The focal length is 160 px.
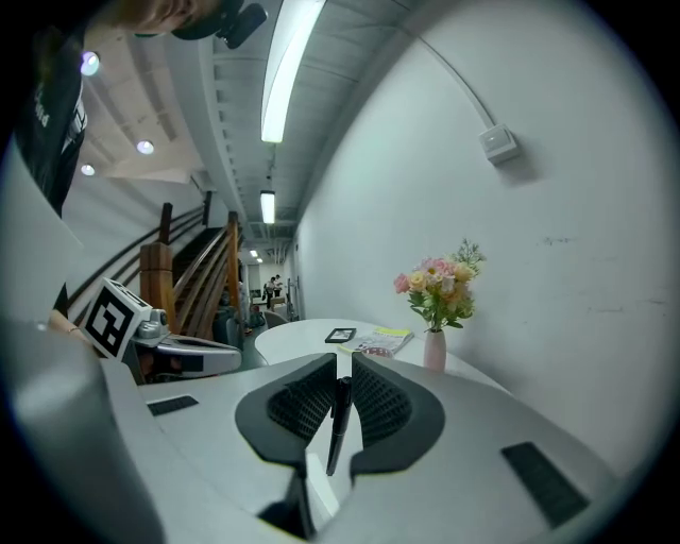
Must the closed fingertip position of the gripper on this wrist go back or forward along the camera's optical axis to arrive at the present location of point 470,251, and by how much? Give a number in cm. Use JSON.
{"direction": "forward", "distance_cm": 19.6}

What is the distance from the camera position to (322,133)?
59.89 inches

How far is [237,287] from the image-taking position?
273.8 centimetres

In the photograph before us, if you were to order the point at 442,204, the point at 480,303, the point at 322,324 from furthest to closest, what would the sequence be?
the point at 322,324
the point at 442,204
the point at 480,303

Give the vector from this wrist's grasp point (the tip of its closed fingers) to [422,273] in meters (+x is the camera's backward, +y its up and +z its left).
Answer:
(-0.188, 0.053, -0.163)

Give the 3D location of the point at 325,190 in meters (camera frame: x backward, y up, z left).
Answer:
(-1.657, 0.914, 0.186)

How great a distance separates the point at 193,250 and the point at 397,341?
15.957 ft

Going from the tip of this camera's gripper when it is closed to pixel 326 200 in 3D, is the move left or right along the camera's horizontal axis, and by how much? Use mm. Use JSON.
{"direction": "left", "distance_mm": 162}

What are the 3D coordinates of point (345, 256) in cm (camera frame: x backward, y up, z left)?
(-124.8, 13.1, -2.6)

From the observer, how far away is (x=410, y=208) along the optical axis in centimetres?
61.8

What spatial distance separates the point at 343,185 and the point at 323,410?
4.584 feet

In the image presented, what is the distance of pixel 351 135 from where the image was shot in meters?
1.042

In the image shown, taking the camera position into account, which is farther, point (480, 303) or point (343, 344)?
point (343, 344)

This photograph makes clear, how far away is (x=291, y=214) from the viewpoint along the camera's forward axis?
3.580 metres

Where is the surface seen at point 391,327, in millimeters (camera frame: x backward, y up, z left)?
(-766, -273, -246)

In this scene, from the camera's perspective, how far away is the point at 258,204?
3.081 meters

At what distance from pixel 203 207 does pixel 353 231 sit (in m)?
5.849

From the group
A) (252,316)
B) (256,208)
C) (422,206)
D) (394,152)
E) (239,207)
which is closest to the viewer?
(422,206)

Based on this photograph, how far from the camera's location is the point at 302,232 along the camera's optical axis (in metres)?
3.040

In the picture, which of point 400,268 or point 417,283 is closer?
point 417,283

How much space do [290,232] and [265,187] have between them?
159.7 cm

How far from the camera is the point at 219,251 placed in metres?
2.000

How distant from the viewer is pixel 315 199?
208.6cm

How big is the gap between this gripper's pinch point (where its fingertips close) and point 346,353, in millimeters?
508

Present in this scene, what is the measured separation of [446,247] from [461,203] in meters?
0.150

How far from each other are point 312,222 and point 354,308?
5.042 ft

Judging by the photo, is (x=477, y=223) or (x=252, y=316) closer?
(x=477, y=223)
